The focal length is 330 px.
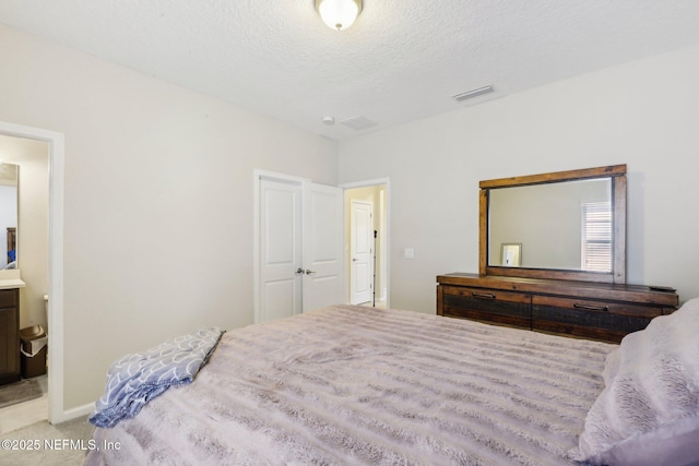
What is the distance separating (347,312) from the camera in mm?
2436

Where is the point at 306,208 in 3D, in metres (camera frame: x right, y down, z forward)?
(-0.54, -0.30, 4.11)

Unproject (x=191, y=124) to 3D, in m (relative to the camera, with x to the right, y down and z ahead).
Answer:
(-1.50, -1.03, 3.09)

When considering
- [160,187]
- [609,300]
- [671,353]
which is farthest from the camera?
[160,187]

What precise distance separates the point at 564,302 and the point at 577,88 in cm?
188

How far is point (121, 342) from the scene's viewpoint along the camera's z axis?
2.64 meters

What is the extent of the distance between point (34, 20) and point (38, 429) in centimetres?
275

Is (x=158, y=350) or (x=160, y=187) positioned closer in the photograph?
(x=158, y=350)

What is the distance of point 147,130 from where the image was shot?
2.80 meters

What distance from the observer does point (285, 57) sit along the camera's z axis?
254 centimetres

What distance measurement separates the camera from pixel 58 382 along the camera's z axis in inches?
92.2

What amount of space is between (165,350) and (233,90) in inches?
99.1

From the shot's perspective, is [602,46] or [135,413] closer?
[135,413]

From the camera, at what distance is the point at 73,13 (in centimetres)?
205

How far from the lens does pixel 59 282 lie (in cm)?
234

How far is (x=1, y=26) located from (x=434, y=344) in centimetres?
336

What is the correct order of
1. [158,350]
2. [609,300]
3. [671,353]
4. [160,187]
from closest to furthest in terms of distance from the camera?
[671,353] < [158,350] < [609,300] < [160,187]

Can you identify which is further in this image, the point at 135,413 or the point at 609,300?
the point at 609,300

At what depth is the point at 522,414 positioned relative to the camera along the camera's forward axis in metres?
0.98

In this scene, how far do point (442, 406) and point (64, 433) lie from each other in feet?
8.72

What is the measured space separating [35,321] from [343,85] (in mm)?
3989

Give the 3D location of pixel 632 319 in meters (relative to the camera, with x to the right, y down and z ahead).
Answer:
(1.98, 0.60, 2.27)

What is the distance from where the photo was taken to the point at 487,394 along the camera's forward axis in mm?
1113
